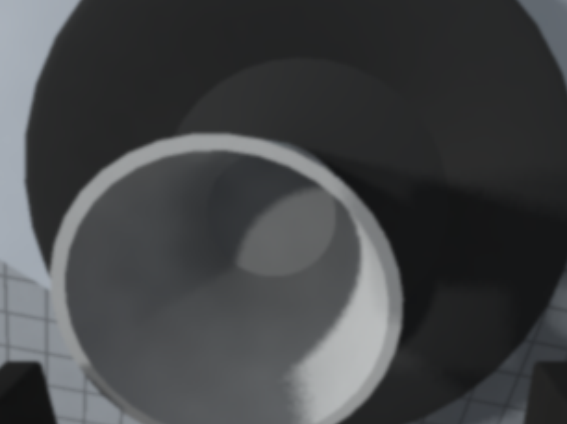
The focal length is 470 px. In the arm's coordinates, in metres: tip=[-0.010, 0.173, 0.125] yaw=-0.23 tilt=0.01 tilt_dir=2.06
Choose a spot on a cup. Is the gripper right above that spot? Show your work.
Cup: at (226, 291)
Going straight down, the gripper lands at: (308, 265)
Error right in the image ≈ -0.027 m
Error up in the image ≈ -0.002 m
Image right, in the arm's axes = (cos(yaw), sin(yaw)) = (cos(-0.23), sin(-0.23)) = (0.974, -0.228)
Image up, in the arm's axes = (-sin(yaw), cos(yaw)) = (0.228, 0.974)
Move = error right * image right + error up * image up = -0.027 * (0.974, -0.228) + (-0.002) * (0.228, 0.974) = (-0.027, 0.004) m
Target = tip + move = (-0.010, 0.173) + (-0.027, 0.004) = (-0.037, 0.177) m
Distance to move = sqrt((-0.027)^2 + 0.004^2) = 0.027 m
Lined up (within 0.02 m)? 0.027 >= 0.02, so no
